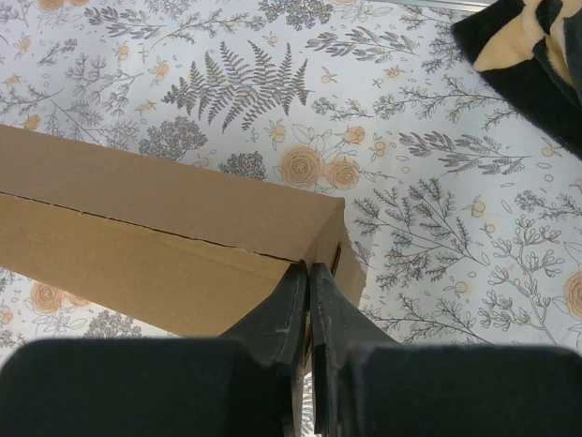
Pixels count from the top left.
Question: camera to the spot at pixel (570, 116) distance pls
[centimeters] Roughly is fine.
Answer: 32

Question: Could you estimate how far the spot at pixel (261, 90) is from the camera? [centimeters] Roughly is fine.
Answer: 41

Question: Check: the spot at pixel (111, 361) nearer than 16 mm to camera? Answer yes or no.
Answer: no

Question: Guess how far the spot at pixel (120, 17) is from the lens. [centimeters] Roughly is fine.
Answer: 47

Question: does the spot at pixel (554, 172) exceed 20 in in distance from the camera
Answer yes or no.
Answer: no

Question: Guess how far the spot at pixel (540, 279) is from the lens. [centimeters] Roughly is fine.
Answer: 31

